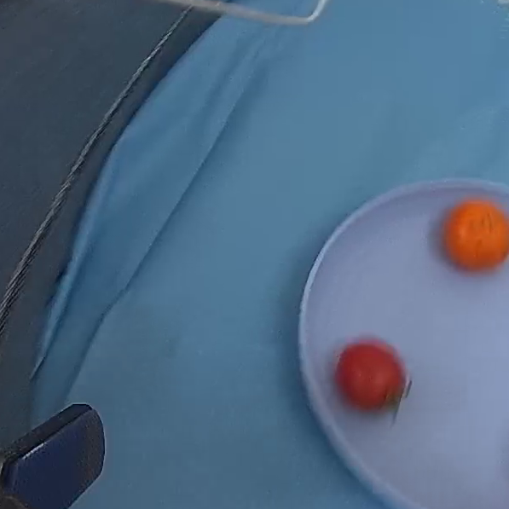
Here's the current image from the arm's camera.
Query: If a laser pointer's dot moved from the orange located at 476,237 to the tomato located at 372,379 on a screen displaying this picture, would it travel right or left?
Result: left
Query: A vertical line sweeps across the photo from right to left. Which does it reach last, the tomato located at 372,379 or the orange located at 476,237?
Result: the tomato
